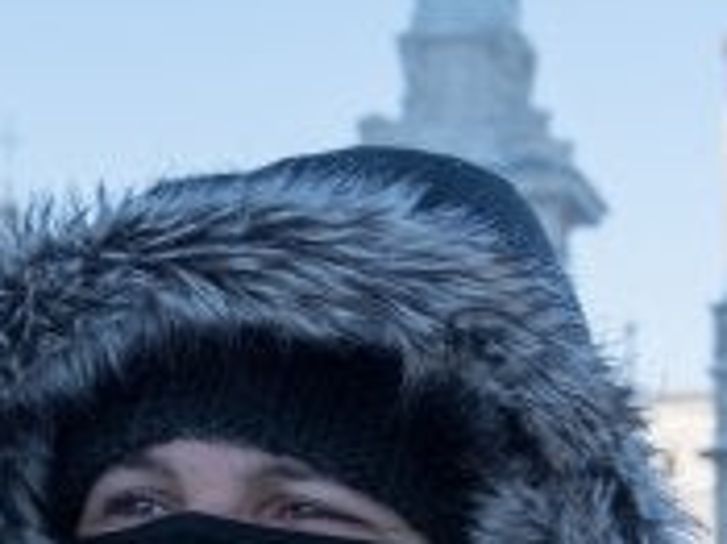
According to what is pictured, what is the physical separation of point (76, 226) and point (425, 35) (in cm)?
2172

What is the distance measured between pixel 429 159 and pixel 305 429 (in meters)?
0.39

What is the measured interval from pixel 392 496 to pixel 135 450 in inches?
11.4

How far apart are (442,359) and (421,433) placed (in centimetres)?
12

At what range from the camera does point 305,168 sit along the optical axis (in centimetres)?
246

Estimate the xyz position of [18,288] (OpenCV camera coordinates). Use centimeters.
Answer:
(-40, 2, 249)

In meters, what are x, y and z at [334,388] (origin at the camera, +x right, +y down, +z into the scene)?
(-0.03, 0.12, 2.31)

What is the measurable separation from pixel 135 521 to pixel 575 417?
0.49 meters

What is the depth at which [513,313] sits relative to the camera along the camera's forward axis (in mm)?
2317

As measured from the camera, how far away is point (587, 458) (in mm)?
2289

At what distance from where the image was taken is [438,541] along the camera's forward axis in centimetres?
232

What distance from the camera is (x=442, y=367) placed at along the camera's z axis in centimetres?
226

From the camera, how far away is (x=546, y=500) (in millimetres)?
2272

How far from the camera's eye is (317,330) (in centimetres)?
226

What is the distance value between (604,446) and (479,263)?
238 millimetres

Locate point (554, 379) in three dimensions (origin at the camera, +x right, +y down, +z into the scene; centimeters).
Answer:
(20, 12, 230)

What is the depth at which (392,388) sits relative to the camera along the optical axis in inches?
90.8

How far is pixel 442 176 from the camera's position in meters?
2.44
